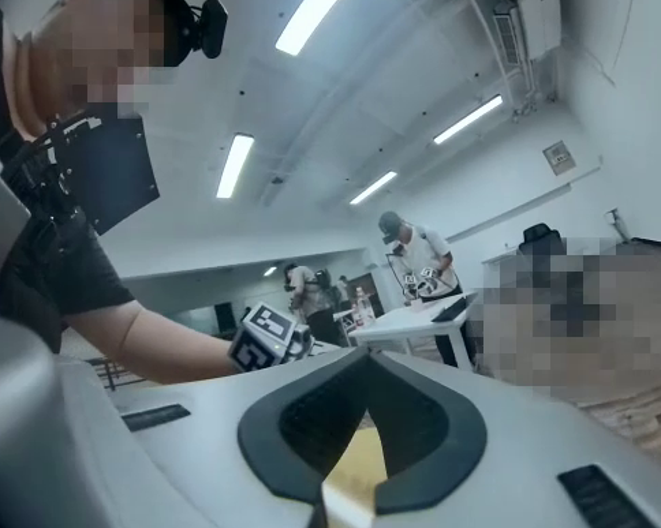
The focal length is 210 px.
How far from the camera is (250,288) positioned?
8389mm

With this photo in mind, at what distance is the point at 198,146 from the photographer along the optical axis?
2875mm

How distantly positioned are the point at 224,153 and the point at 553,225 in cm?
628.4

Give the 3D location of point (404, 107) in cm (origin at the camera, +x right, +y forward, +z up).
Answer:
(115.9, 268.9, 262.4)

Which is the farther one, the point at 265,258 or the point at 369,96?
the point at 265,258

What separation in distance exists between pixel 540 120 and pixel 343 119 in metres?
4.03

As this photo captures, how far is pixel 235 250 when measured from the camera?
13.939 ft

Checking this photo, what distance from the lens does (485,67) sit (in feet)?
5.83

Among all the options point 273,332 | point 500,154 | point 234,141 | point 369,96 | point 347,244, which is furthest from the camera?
point 347,244

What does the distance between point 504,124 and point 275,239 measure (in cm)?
576.5

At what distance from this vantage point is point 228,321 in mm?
7787

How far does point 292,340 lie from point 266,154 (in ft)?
12.80

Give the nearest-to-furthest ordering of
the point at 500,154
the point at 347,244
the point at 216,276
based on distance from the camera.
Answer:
1. the point at 500,154
2. the point at 347,244
3. the point at 216,276

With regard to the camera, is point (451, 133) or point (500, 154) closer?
point (451, 133)

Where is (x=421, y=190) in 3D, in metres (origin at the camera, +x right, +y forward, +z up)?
(2.267, 4.627, 1.864)

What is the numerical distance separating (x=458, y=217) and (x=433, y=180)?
1124mm

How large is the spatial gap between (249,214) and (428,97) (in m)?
4.28

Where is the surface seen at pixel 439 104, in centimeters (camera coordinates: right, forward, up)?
(180.9, 262.4, 279.8)

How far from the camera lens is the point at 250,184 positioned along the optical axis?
4.12 meters

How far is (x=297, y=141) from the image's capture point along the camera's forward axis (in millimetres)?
3044

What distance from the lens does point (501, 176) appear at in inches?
122.15

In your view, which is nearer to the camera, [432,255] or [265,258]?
[432,255]

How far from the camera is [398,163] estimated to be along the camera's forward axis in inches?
156.99
